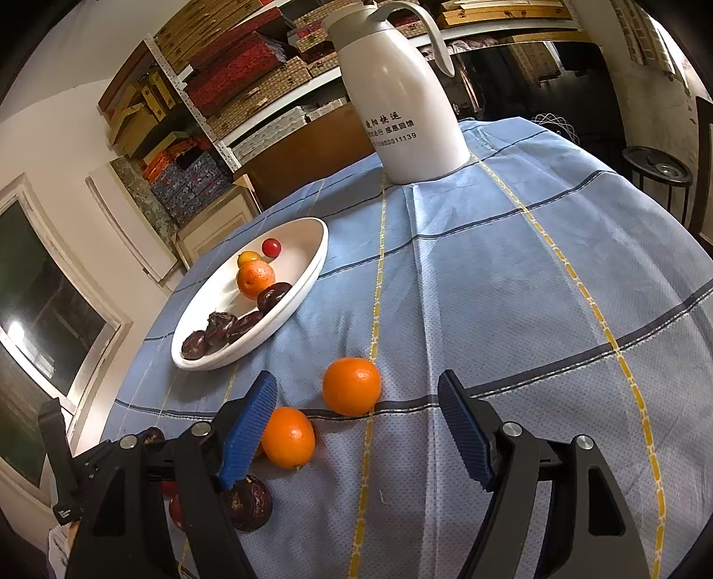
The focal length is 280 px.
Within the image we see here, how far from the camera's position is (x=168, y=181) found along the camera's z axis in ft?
4.016

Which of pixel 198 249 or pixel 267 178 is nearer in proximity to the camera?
pixel 267 178

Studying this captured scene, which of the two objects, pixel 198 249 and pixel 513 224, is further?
pixel 198 249

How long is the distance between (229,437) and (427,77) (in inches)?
16.48

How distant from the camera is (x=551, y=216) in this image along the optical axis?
194mm

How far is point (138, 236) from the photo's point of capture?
45.78 inches

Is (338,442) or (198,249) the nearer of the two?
(338,442)

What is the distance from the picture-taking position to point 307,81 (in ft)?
2.810

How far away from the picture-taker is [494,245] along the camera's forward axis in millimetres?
211

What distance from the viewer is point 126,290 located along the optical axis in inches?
42.21

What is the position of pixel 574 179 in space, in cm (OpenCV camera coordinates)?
(22.7, -13.0, 19.9)

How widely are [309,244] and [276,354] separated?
16.3cm

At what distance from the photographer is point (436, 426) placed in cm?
13.7

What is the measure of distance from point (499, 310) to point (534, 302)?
25 millimetres

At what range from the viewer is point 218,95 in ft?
2.651

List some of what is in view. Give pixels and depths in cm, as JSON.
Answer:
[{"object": "plate", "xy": [308, 276], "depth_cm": 24.7}, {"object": "dark fruit", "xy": [250, 503], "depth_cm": 12.6}, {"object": "white thermos jug", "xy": [410, 107], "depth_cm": 28.8}]

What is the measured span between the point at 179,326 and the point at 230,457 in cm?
34.9

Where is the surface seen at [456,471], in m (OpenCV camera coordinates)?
(0.050, 0.085, 0.113)
